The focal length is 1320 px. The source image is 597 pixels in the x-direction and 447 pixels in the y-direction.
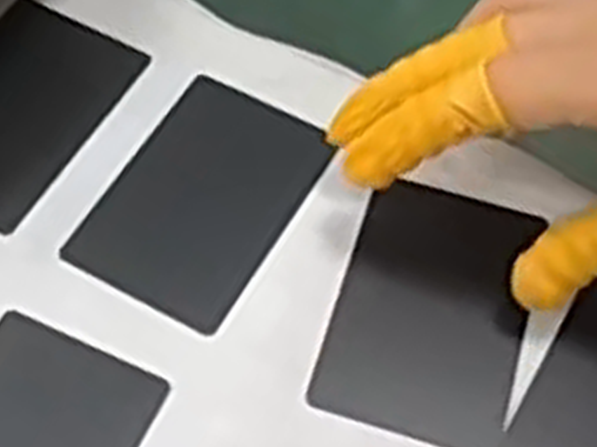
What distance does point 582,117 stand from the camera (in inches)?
13.78

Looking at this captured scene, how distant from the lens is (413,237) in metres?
0.406

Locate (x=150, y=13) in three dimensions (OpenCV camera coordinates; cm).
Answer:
(-5.0, -7.1, 44.2)

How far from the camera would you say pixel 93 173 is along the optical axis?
41.0cm

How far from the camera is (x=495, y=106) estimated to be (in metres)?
0.355

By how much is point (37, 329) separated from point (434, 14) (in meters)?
0.221

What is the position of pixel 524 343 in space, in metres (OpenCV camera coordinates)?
(0.064, 0.034, 0.386)

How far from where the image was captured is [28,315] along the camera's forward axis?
0.377m

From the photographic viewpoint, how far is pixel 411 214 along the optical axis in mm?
409

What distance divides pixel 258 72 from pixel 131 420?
0.131m

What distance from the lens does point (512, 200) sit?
1.355 ft

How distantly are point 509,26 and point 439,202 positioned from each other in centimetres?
6.7

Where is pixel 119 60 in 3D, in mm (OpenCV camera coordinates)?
(-60, -55, 437)

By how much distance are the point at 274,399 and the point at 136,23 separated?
145mm

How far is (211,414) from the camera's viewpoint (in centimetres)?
36.2

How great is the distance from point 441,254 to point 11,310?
0.130 metres

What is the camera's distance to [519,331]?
1.275 ft
